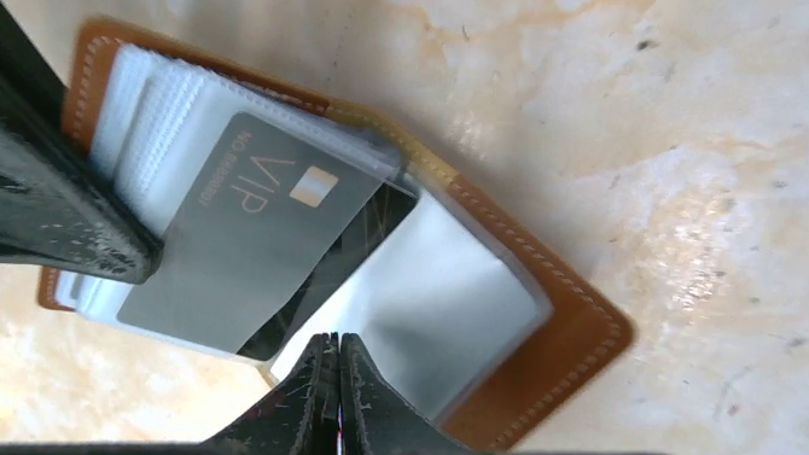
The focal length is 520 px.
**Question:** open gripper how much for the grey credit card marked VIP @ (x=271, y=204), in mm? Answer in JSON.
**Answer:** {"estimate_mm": 40}

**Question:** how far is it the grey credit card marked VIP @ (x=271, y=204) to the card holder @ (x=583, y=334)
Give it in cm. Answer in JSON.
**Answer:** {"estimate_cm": 8.1}

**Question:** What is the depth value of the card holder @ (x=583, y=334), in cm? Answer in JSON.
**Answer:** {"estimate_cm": 11.9}

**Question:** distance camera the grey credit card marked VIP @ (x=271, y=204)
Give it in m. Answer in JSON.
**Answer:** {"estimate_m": 0.133}

